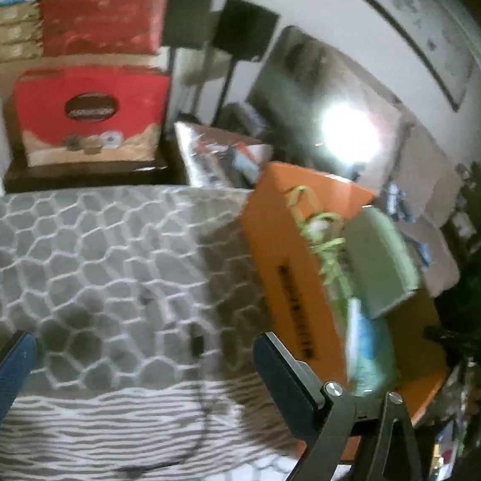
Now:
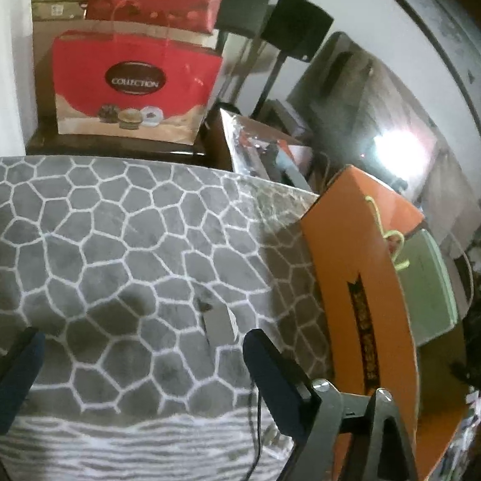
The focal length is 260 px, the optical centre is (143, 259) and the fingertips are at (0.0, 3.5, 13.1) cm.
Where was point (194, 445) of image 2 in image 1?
[147, 413]
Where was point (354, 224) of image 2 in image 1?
[278, 215]
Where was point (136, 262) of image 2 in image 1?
[91, 271]
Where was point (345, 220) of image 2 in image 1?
[270, 213]
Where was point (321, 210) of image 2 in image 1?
[252, 207]
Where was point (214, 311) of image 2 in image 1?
[153, 304]
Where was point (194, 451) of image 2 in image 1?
[148, 418]
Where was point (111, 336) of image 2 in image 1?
[73, 330]
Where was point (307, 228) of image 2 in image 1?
[244, 225]
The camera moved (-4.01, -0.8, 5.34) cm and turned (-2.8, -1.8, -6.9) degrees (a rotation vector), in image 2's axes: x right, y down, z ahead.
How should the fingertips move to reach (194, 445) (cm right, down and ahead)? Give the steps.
Match in image 1: (147, 413)
Lens distortion: too large to triangulate
Estimated depth ≈ 14.0 cm
Right of the camera ≈ 3.5 cm
Down from the camera ≈ 12.5 cm
Offset = (right, down, depth) − fingertips = (3.5, 12.5, 14.0) − (0.0, 3.5, 13.1) = (3.5, 9.0, 0.9) cm
Between the fingers? no
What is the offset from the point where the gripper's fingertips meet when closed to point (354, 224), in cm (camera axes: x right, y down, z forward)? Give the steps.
Match in image 1: (278, 215)
Lens distortion: too large to triangulate
Estimated depth ≈ 17.0 cm
Right of the camera ≈ 18.3 cm
Down from the camera ≈ -3.1 cm
Offset = (right, down, depth) − fingertips = (18.3, -3.1, 17.0) − (0.0, 3.5, 13.1) = (18.3, -6.6, 3.9) cm
Between the fingers? no
